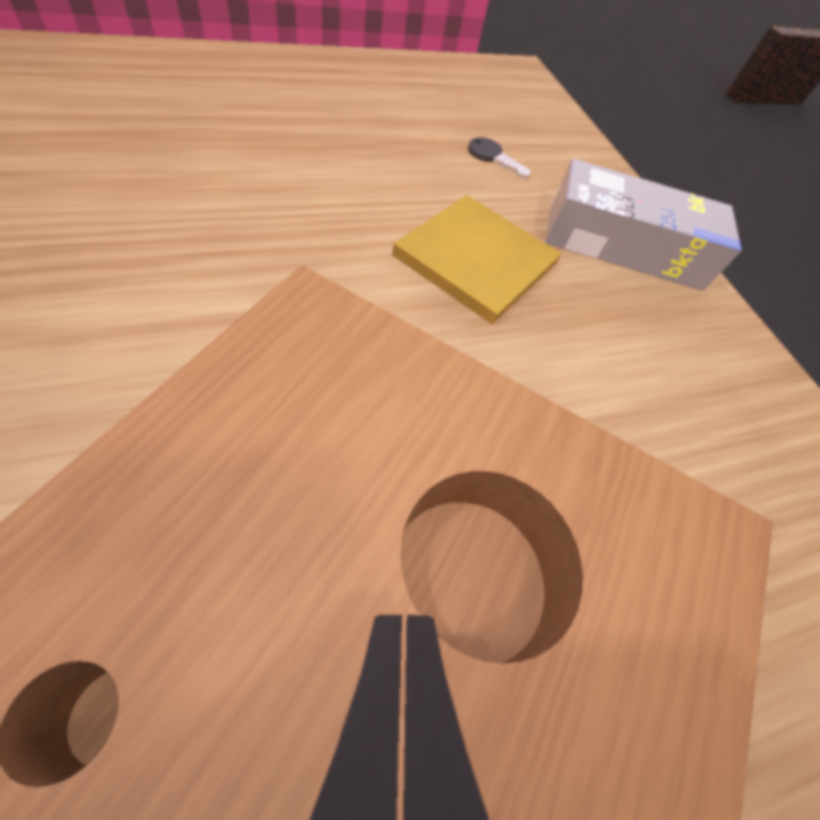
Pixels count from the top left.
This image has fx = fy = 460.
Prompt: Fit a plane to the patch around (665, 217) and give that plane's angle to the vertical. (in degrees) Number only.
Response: 89

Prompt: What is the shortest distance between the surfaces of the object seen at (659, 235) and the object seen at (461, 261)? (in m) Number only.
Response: 0.01

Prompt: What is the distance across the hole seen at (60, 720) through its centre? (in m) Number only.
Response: 0.02

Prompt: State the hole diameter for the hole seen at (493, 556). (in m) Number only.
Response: 0.05

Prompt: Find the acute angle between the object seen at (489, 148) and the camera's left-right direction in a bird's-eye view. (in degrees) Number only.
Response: 51

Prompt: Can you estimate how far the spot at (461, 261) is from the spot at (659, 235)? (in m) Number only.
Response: 0.10

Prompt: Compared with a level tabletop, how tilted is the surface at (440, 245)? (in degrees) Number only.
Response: 0

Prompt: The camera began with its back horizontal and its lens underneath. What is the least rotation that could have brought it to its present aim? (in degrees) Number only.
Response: 33

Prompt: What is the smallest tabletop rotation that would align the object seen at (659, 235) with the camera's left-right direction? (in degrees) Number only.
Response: 15

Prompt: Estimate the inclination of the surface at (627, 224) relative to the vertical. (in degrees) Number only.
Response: 1

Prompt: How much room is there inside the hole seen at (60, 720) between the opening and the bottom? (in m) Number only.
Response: 0.03

